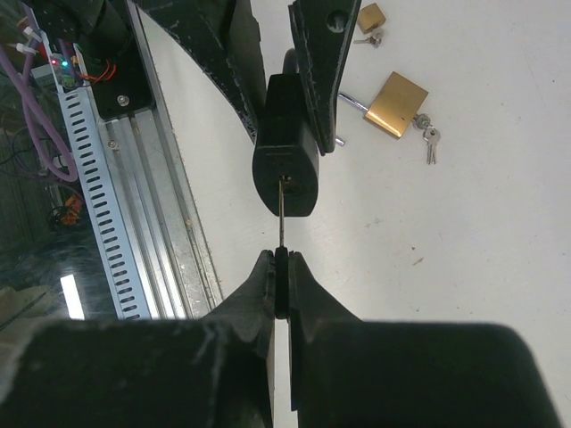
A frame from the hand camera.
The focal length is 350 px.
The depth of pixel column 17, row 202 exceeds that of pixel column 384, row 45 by 69.1 cm.
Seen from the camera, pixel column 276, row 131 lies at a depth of 14.4 cm.
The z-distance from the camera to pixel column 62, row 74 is 43.5 cm.
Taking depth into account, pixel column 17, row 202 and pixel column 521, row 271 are 136.7 cm apart.
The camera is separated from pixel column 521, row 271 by 40.9 cm.
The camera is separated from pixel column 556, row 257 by 41.0 cm.
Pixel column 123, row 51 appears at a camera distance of 42.6 cm.
